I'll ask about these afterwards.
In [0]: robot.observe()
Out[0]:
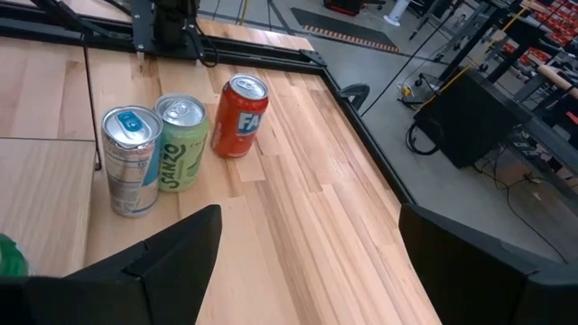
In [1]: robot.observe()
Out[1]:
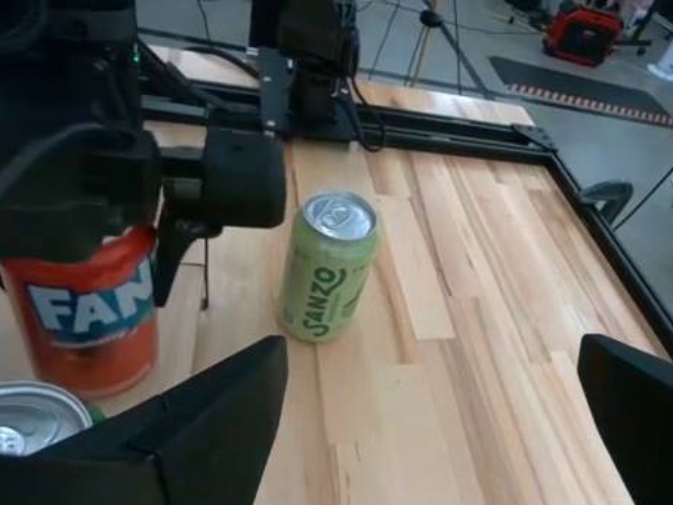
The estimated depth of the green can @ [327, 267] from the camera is 339 mm.
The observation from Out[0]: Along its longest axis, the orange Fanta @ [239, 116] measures 129 mm.
